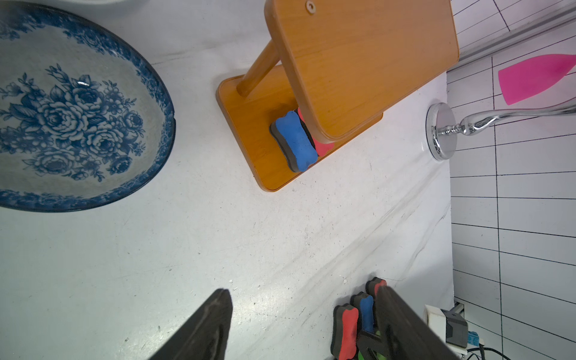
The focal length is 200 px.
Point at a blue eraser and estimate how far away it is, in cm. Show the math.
Location: (296, 140)
Edge pixels: (282, 117), (308, 167)
Size in pixels = sqrt((308 - 282)^2 + (167 - 117)^2) = 56 px
Real size: about 6.7 cm
Depth = focal length * real size / size in pixels = 200 * 6.7 / 56 = 23.9 cm
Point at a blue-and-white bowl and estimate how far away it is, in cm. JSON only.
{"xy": [78, 108], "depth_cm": 16.2}
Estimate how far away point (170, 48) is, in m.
0.208
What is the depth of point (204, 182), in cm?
22.2
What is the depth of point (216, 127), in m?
0.231
